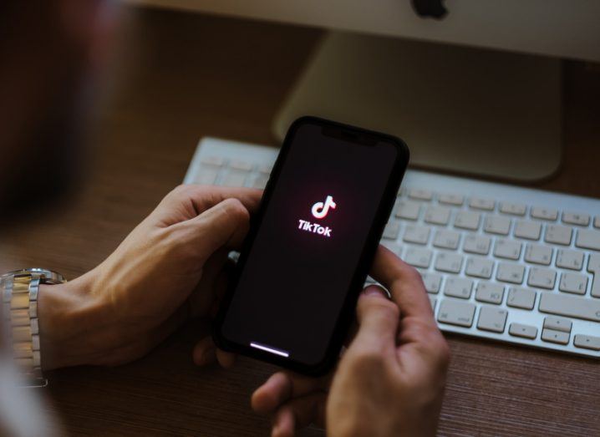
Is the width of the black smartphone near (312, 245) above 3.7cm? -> Yes
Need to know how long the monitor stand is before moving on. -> Based on the photo, the length of the monitor stand is estimated at 17.7cm.
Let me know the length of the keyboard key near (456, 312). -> End to end, the keyboard key near (456, 312) spans about 2.0cm.
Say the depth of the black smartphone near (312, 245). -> Measured from the camera, the black smartphone near (312, 245) is 57.6cm away.
